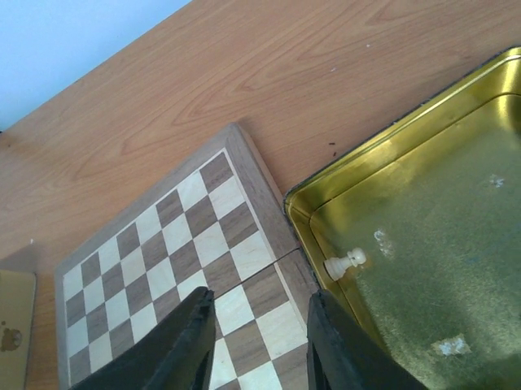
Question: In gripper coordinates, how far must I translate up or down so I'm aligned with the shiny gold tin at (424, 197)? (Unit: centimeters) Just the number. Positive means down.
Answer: 3.0

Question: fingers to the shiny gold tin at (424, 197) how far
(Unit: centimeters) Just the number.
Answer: 16.9

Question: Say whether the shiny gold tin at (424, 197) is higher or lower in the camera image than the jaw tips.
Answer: higher

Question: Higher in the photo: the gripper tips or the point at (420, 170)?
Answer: the point at (420, 170)

